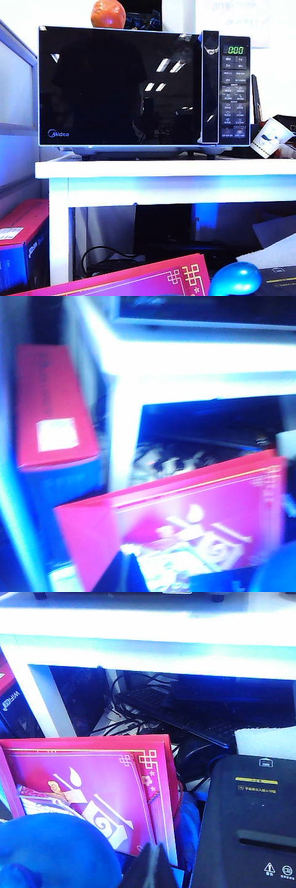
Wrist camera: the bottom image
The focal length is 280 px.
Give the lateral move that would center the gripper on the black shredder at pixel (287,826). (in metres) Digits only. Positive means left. -0.163
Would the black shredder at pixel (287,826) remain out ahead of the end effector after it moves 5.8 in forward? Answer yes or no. Yes.
